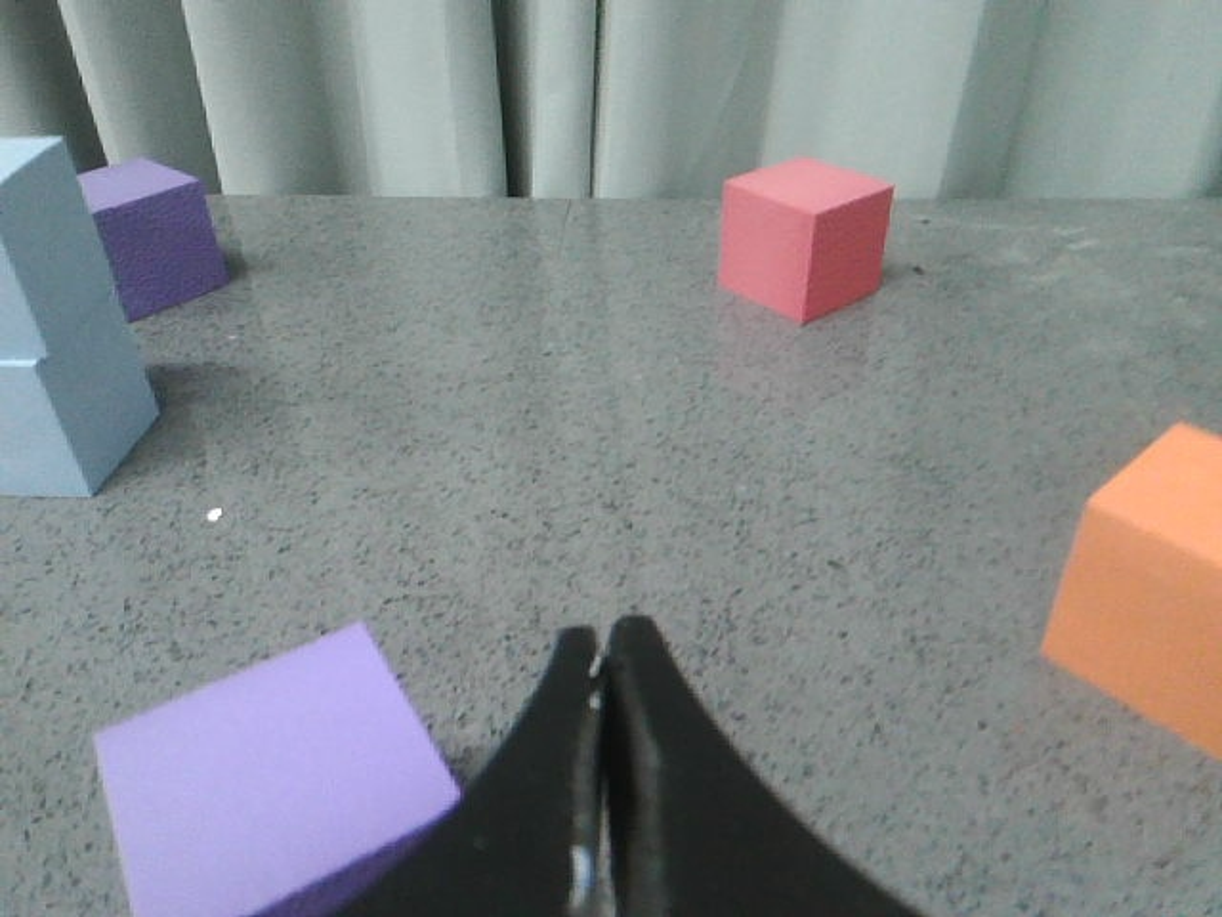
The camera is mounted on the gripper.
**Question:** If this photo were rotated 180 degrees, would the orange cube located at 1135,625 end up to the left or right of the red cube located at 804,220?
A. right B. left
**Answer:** B

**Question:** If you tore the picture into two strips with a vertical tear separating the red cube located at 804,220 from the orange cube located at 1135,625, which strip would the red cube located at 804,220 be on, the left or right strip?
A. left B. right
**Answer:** A

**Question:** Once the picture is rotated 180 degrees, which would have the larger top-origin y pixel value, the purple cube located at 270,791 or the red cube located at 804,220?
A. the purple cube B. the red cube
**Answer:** B

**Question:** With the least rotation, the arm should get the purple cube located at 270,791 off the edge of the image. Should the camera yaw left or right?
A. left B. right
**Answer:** B

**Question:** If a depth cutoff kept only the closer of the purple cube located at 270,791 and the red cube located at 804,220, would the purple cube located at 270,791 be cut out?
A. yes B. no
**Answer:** B

